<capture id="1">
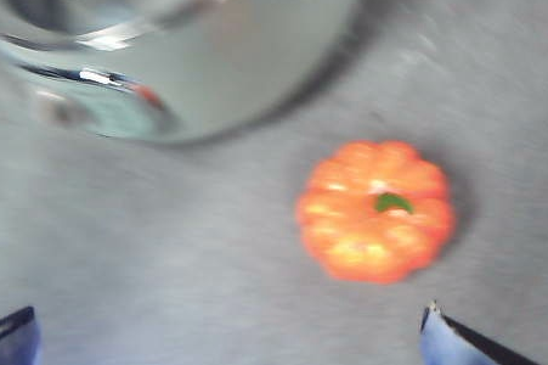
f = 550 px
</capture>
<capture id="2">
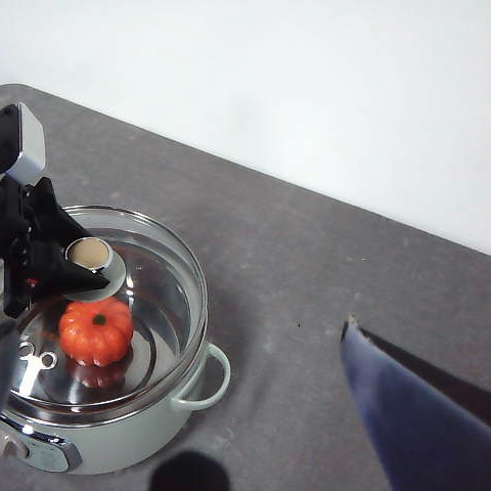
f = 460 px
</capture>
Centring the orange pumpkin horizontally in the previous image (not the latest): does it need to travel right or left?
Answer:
left
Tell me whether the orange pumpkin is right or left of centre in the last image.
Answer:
left
